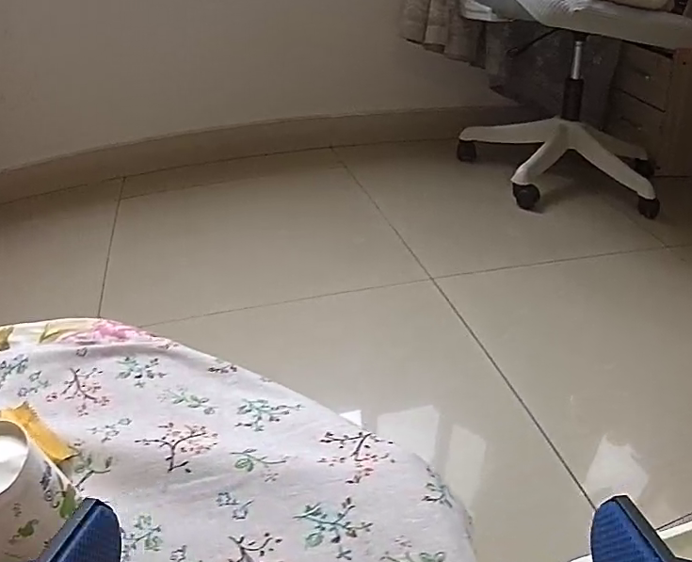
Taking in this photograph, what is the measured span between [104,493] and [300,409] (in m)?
0.156

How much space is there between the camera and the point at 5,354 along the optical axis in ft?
1.436

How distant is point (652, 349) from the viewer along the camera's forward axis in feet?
2.797

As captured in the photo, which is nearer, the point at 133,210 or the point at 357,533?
the point at 357,533

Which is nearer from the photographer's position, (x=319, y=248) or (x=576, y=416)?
(x=576, y=416)

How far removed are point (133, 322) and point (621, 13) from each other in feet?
3.665

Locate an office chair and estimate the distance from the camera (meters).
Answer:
(567, 12), 1.007 meters

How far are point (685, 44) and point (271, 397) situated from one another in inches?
48.81

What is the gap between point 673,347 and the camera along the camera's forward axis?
33.71 inches

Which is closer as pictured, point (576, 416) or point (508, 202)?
point (576, 416)

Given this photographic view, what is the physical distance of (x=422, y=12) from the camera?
1.408 metres

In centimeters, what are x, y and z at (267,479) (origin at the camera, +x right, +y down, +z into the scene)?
(-4.8, 11.9, 33.4)

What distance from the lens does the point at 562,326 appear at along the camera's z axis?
35.80 inches

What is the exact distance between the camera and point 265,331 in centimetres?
91.8

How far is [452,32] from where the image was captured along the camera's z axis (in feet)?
4.690

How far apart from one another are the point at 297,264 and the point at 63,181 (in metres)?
0.835

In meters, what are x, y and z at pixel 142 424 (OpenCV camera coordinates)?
(-0.142, 0.097, 0.379)

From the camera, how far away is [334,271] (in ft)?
3.491
